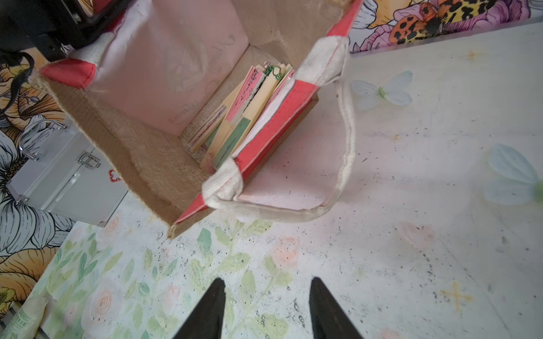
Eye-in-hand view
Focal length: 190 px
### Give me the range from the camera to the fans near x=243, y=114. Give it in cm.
The depth is 31.0 cm.

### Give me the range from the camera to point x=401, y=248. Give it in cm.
The depth is 24.2 cm.

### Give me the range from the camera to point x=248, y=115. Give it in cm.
The depth is 30.4 cm.

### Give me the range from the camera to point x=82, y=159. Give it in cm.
The depth is 43.7 cm.

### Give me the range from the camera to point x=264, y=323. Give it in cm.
The depth is 26.2 cm.

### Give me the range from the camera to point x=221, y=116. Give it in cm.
The depth is 32.5 cm.

